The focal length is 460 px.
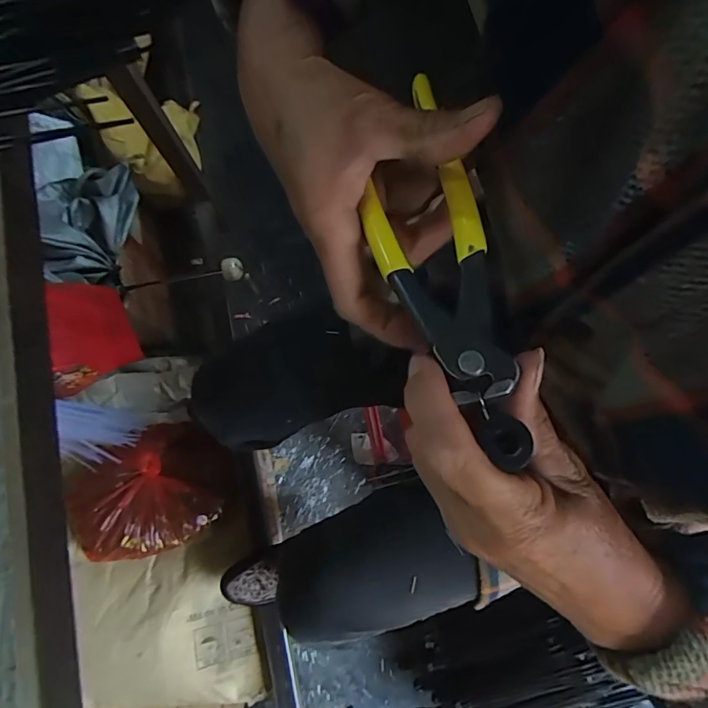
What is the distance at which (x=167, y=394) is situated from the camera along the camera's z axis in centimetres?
104.1

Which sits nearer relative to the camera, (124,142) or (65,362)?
(65,362)

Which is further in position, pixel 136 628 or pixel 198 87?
pixel 198 87

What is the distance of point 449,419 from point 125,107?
0.906m

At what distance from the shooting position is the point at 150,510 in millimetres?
865

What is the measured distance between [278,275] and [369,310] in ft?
3.110

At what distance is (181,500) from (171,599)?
0.181 meters

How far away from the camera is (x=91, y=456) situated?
0.856m

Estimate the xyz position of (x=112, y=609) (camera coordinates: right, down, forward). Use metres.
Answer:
(-0.440, 0.465, 0.844)

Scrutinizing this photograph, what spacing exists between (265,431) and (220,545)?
1.632 feet

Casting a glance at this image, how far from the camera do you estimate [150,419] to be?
1.056 m

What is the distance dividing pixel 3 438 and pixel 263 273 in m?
0.907

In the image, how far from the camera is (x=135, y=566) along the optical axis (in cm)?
90.3

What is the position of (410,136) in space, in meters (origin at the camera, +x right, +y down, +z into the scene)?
(0.021, -0.082, 0.174)

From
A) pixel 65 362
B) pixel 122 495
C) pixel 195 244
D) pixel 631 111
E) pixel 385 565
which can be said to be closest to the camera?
pixel 631 111

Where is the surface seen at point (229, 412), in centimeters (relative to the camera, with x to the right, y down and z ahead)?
(-12.9, 6.1, 48.3)

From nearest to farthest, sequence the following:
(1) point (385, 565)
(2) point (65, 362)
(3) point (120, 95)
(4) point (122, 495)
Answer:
(1) point (385, 565) → (2) point (65, 362) → (3) point (120, 95) → (4) point (122, 495)

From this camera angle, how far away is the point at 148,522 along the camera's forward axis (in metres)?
0.860

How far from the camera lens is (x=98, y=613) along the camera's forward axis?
837 millimetres

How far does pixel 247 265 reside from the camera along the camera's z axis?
1.144 m

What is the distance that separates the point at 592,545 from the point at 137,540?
2.862 ft

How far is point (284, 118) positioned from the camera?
0.624 feet
